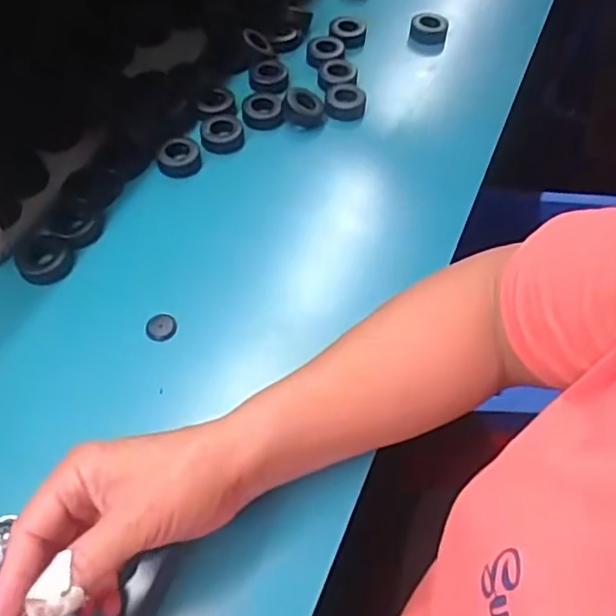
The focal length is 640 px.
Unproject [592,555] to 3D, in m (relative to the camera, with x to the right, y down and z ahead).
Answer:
(0.103, 0.090, 0.238)

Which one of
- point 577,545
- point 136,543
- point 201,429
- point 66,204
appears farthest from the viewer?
point 66,204

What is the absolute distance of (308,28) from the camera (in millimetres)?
697

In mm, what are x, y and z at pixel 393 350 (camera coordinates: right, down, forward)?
(49, 24, 370)

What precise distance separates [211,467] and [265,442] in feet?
0.101

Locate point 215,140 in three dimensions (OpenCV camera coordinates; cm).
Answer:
(-8.3, -15.0, 57.3)

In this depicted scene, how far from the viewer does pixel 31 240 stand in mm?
490

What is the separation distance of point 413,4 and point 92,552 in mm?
1022

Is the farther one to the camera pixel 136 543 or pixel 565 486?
pixel 136 543

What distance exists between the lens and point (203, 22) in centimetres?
71.8

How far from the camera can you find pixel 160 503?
1.003ft

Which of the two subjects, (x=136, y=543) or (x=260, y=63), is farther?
(x=260, y=63)

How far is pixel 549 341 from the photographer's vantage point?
352 millimetres

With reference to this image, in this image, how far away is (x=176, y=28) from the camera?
2.290 feet

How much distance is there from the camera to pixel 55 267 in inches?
18.77

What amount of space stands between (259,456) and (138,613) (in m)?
0.120

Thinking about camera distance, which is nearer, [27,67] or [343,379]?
[343,379]

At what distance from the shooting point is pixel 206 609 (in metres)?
0.364

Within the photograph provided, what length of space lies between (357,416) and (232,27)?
0.534m

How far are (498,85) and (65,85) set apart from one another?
0.896m

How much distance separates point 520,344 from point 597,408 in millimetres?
76

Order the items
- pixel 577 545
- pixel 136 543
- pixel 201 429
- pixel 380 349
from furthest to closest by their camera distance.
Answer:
pixel 380 349
pixel 201 429
pixel 136 543
pixel 577 545

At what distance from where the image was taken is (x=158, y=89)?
596mm
